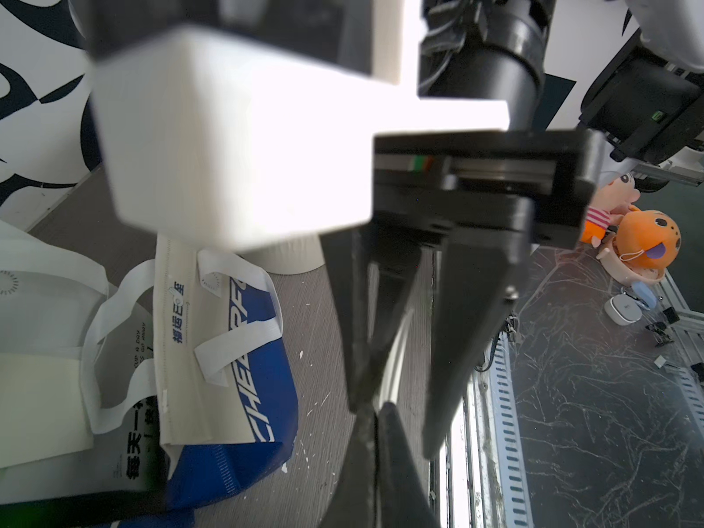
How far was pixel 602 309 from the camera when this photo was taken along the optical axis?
1.894ft

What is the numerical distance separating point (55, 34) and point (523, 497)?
1008 millimetres

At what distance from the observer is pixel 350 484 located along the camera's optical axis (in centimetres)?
6.5

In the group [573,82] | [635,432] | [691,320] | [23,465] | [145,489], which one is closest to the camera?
[23,465]

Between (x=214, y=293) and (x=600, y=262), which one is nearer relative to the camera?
(x=214, y=293)

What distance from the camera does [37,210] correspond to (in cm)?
56.3

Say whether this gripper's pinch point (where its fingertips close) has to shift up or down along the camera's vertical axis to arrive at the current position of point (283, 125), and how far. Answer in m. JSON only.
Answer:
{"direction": "up", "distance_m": 0.066}

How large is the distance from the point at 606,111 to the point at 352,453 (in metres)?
0.382

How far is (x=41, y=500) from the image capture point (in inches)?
9.32

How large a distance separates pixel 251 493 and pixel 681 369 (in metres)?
0.760

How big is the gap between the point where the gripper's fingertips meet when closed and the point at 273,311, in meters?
0.268

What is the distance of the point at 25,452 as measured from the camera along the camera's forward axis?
0.223 m

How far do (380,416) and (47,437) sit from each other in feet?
0.929

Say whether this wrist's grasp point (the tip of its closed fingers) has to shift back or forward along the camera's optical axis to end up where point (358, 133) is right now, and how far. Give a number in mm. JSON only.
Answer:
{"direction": "back", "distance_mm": 45}

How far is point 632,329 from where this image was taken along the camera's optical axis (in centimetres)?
55.7

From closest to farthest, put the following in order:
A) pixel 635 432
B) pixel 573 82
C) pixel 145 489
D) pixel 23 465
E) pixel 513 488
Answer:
pixel 23 465 < pixel 145 489 < pixel 513 488 < pixel 635 432 < pixel 573 82

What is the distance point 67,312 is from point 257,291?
160 millimetres

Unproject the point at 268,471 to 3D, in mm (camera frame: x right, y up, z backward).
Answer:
(-93, -219, -350)

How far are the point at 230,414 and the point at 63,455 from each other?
0.137 meters

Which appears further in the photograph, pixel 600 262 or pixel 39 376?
pixel 600 262

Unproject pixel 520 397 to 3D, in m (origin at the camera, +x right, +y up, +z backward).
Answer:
(0.274, -0.203, -0.466)

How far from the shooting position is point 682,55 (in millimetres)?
206

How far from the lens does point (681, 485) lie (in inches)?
16.39

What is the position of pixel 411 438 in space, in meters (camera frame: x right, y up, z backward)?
(0.086, -0.232, -0.423)

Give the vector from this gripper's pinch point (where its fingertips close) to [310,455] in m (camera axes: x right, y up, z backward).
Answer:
(-0.060, -0.186, -0.303)

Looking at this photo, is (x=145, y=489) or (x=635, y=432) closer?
(x=145, y=489)

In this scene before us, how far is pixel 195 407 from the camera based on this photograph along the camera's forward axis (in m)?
0.207
